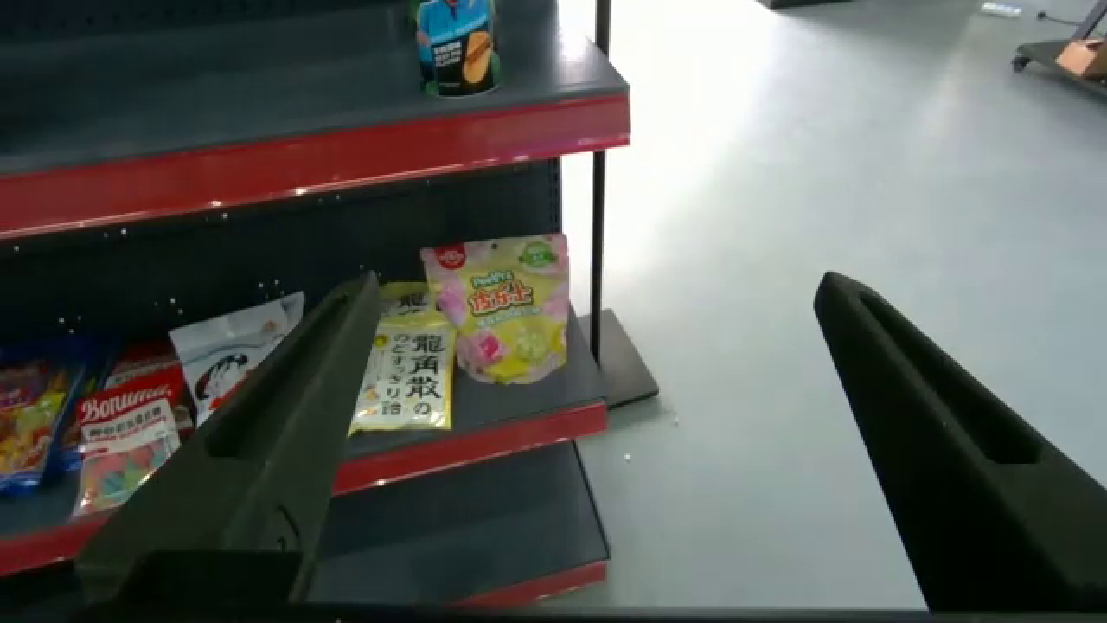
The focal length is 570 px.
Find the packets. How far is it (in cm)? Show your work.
Position in the image: (493, 312)
Opposite edges: (448, 317), (568, 305)
Span in pixels = √((568 − 448)² + (317 − 305)²) = 121 px
Physical span ≈ 14.9 cm
Depth = focal length × physical span ÷ span in pixels = 570 × 14.9 ÷ 121 = 70.2 cm
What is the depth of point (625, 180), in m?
2.079
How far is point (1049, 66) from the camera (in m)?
2.668
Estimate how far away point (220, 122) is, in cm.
41.5
